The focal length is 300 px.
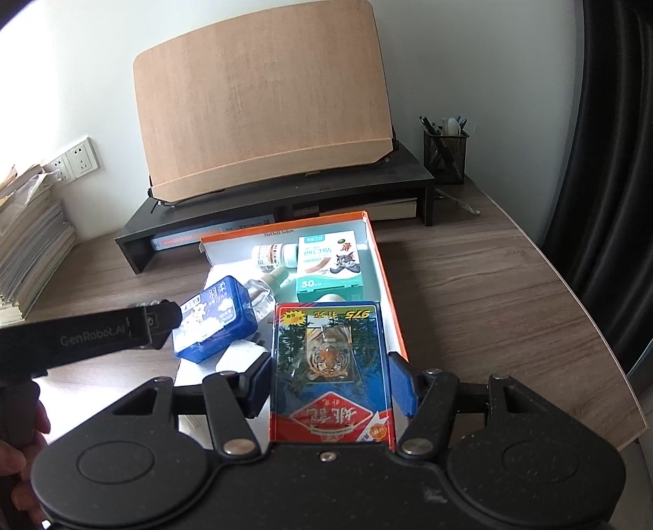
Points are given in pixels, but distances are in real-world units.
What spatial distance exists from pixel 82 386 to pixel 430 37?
0.788m

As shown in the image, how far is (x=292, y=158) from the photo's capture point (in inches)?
15.88

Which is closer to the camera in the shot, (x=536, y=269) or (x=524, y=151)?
(x=536, y=269)

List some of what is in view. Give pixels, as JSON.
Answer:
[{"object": "mesh holder", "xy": [445, 153]}]

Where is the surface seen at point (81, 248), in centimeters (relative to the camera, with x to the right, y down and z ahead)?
(-63.8, -9.6, 58.6)

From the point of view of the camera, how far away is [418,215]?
17.17 inches

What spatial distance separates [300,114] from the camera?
0.385 metres

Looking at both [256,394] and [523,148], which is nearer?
[256,394]

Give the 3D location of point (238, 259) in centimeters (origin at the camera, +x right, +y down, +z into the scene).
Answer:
(-12.6, -3.6, 41.4)

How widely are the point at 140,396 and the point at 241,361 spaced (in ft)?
0.617

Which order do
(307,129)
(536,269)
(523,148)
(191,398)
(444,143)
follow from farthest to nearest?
1. (523,148)
2. (444,143)
3. (307,129)
4. (536,269)
5. (191,398)

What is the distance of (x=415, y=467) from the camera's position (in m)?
0.051

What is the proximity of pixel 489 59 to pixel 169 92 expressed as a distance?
1.935 ft

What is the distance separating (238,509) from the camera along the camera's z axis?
0.130 feet

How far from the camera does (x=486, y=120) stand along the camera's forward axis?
0.507 metres

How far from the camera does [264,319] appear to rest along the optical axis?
1.028ft

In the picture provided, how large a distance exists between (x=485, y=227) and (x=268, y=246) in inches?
12.34

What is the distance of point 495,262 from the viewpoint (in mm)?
350
